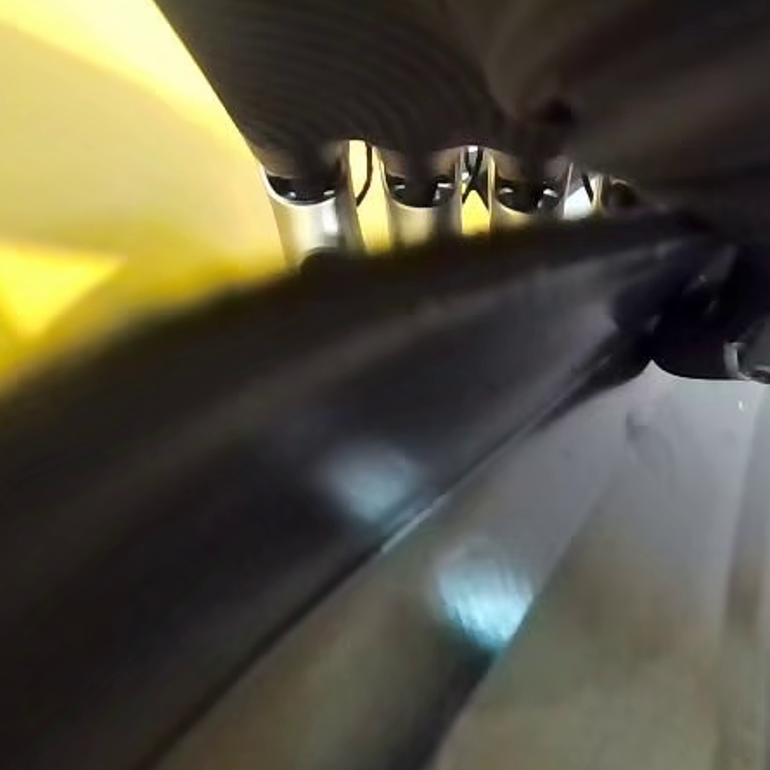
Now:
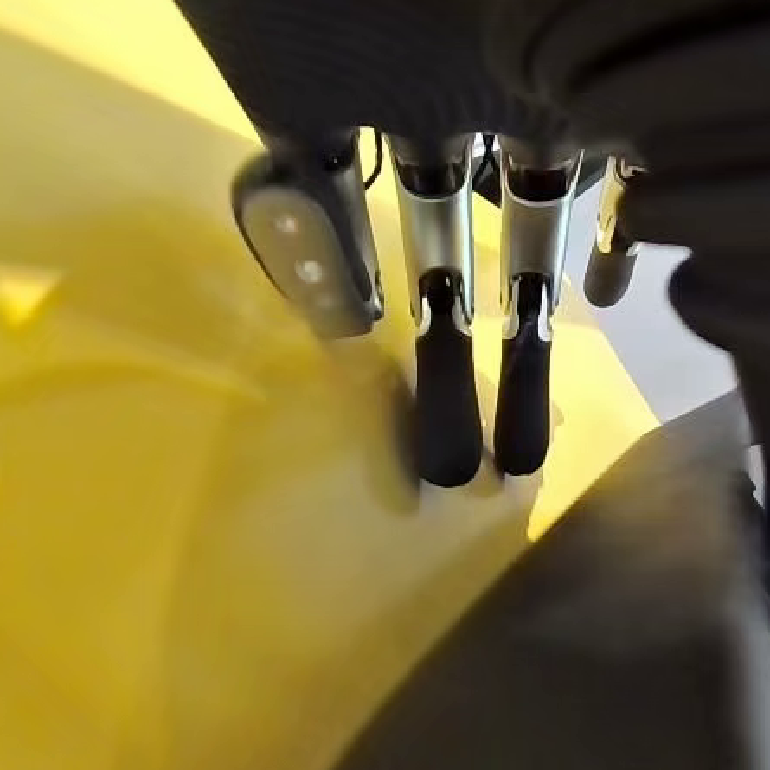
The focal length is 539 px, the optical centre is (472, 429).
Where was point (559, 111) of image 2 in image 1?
on the gripper
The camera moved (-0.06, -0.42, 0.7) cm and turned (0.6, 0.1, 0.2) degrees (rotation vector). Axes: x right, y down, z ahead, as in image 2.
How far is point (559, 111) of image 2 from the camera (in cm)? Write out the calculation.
Match in image 1: it moves with the camera, so can't triangulate
Estimated depth ~ 6.1 cm
